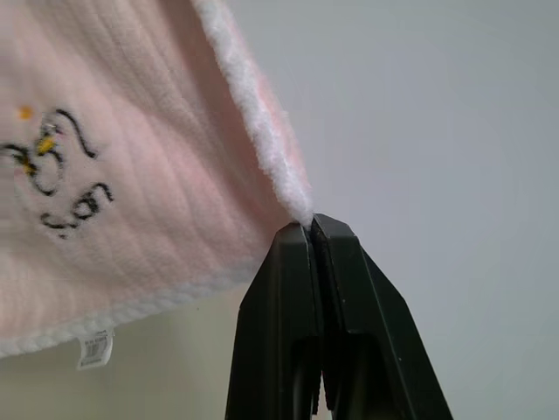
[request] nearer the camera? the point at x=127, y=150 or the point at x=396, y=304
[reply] the point at x=396, y=304
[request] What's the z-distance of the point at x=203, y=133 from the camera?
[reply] 111 millimeters
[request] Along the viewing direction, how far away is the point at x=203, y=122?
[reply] 110 millimeters
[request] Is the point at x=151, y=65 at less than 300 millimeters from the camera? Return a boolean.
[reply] true
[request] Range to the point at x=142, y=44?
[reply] 108 millimeters
